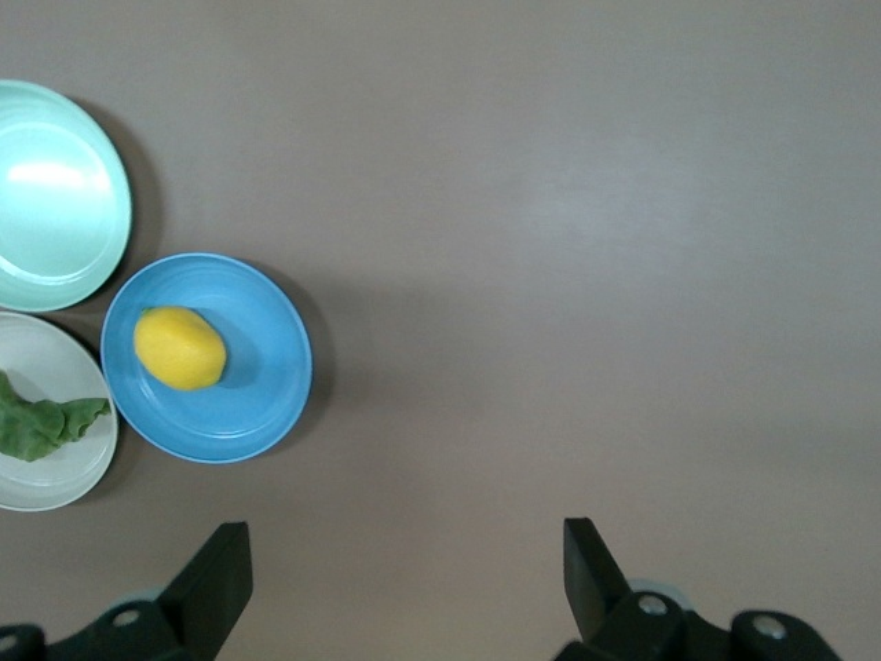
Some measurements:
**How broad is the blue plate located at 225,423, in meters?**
0.190 m

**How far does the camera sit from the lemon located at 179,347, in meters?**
0.441 m

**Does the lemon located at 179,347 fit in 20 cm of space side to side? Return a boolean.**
True

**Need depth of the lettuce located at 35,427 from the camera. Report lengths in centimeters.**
50.0 cm

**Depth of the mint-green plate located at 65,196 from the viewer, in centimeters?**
47.6 cm

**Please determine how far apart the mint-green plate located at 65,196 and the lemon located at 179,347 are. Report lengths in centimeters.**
18.5 cm

